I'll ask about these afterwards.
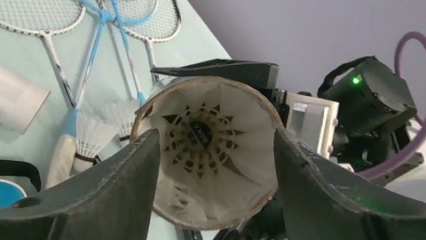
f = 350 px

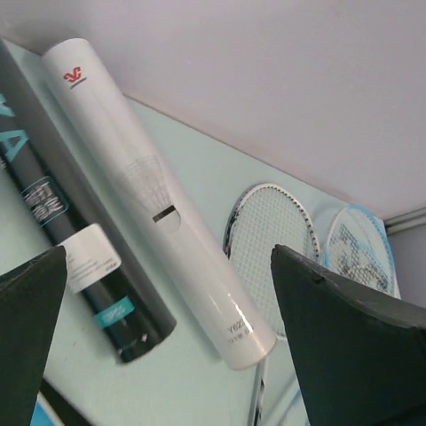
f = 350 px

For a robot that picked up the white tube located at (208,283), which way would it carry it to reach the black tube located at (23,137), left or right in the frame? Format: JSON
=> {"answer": "left"}
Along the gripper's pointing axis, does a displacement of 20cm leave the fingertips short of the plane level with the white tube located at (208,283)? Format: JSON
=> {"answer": false}
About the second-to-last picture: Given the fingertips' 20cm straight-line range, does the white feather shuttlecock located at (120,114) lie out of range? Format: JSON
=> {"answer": true}
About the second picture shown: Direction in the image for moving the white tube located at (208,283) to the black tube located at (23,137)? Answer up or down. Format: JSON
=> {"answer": "up"}
